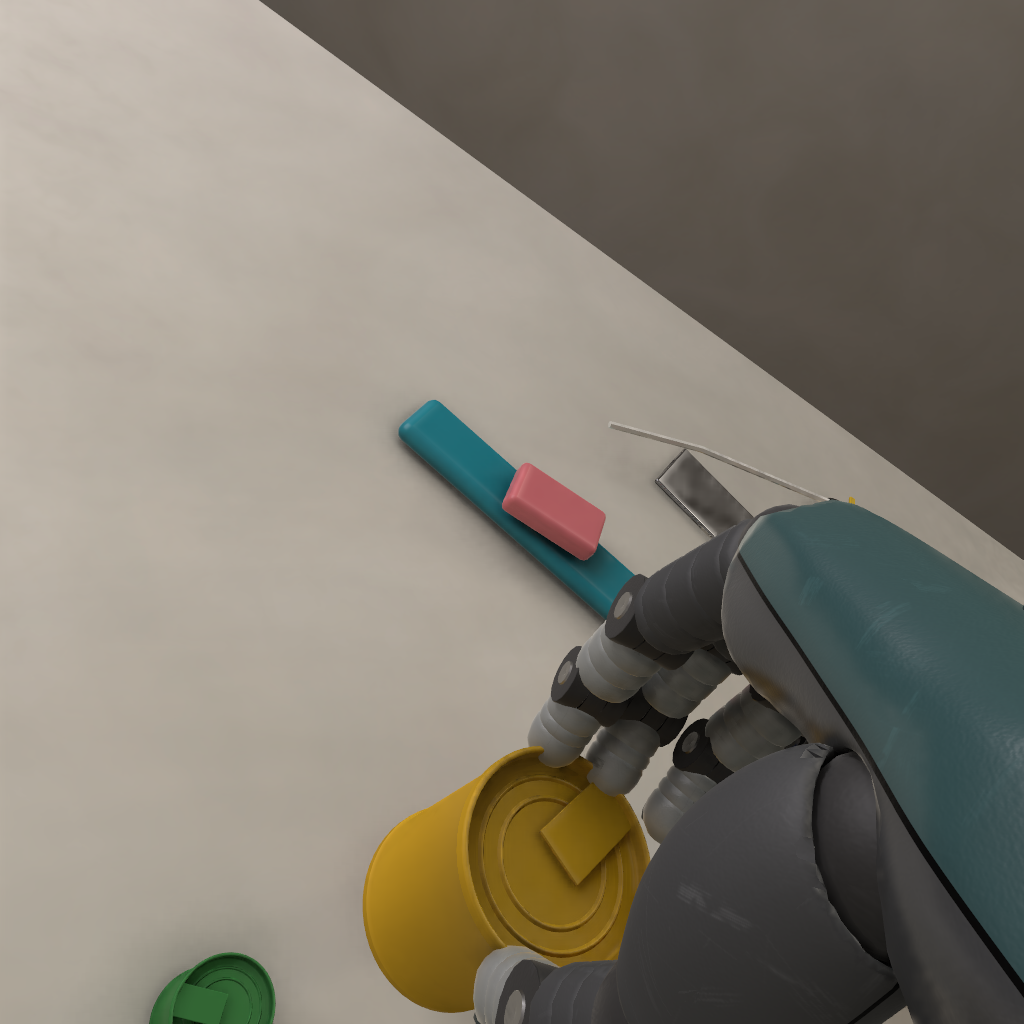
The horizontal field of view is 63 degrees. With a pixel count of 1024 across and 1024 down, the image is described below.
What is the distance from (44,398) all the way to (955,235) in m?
2.34

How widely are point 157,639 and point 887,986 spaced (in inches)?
20.44

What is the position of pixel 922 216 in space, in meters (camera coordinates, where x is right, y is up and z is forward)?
(1.097, 0.790, 2.225)

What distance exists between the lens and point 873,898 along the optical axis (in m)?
0.08

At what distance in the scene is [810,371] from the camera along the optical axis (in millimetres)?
2629

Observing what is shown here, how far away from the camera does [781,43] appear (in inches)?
80.69

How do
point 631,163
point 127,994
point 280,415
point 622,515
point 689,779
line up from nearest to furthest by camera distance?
point 689,779
point 127,994
point 280,415
point 622,515
point 631,163

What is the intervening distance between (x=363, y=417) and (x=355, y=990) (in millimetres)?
431

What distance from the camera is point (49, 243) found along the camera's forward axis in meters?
0.65

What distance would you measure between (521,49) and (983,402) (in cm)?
170.2

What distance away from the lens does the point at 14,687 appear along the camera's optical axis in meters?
0.48

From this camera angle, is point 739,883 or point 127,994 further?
point 127,994

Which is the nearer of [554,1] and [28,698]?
[28,698]

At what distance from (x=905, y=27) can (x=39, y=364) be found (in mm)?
2125

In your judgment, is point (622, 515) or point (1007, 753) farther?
point (622, 515)

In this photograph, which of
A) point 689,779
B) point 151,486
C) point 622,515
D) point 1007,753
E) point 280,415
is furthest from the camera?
point 622,515

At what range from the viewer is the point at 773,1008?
9.1 centimetres

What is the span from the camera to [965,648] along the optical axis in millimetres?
90

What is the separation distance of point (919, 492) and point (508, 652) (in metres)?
0.77

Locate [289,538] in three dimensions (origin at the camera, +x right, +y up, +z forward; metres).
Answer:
(-0.165, -0.020, 0.619)

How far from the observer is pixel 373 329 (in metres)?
0.78

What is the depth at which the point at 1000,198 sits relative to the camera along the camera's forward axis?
7.029ft

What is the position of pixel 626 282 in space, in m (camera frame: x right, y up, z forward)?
(0.146, 0.292, 1.060)
